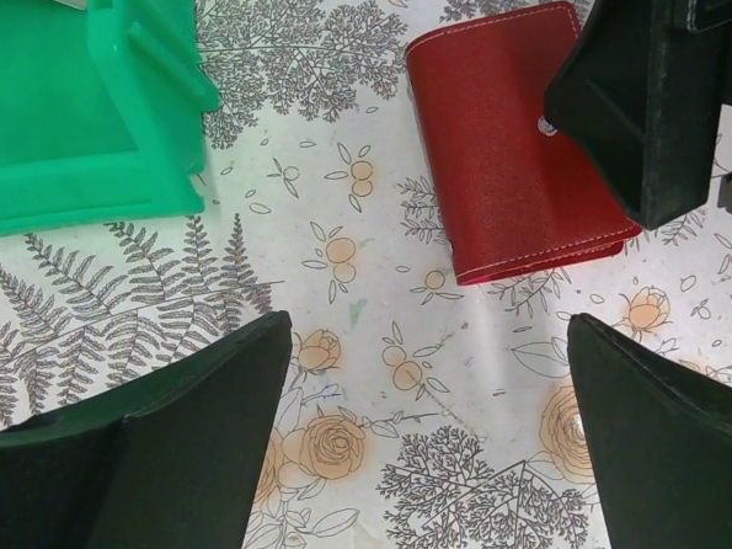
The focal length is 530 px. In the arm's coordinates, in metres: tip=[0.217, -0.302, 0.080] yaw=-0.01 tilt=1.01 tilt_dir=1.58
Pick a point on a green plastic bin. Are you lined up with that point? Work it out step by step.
Green plastic bin: pixel (64, 92)
Spot straight below the gripper: (435, 328)
Error right in the picture ≈ -0.174 m
Error up in the picture ≈ 0.107 m
Picture right, in the arm's axes = (cos(yaw), sin(yaw)) = (cos(-0.01), sin(-0.01)) = (1.000, -0.010)
Picture up, in the arm's axes = (-sin(yaw), cos(yaw)) = (0.010, 1.000)
Move = error right * picture right + error up * picture up = -0.174 * (1.000, -0.010) + 0.107 * (0.010, 1.000) = (-0.173, 0.109) m
Goal = tip + move = (0.217, -0.302) + (-0.173, 0.109) = (0.044, -0.193) m
Distance to move = sqrt((-0.173)^2 + 0.109^2) = 0.204 m
Lined up (within 0.02 m)? 0.204 >= 0.02, so no
